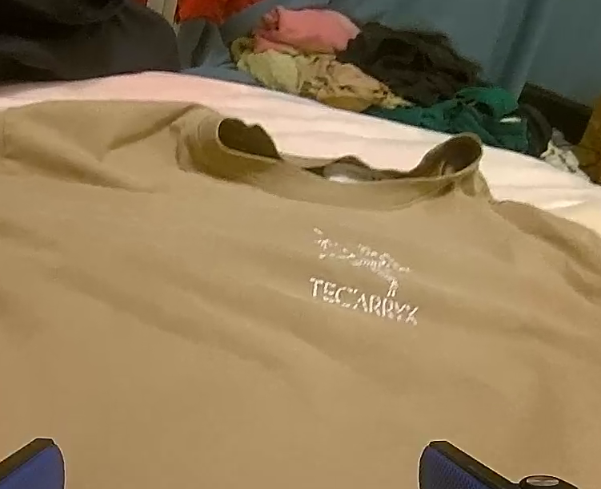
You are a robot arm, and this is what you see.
Give the depth of the surface at (x=178, y=367) relative to the camera. Use mm.
Answer:
236
Give the depth of the surface at (x=394, y=107) relative to the camera. Use mm.
Answer:
1296
Give the depth of the surface at (x=382, y=466) relative to the camera. Use mm.
Answer:
224
Give the depth of the surface at (x=207, y=9) relative to the camera. Use mm.
Answer:
1217
Give the depth of the surface at (x=161, y=242) relative to the camera. Use mm.
Answer:
305
Give the depth of the surface at (x=176, y=151) relative to the camera. Use mm.
Answer:
418
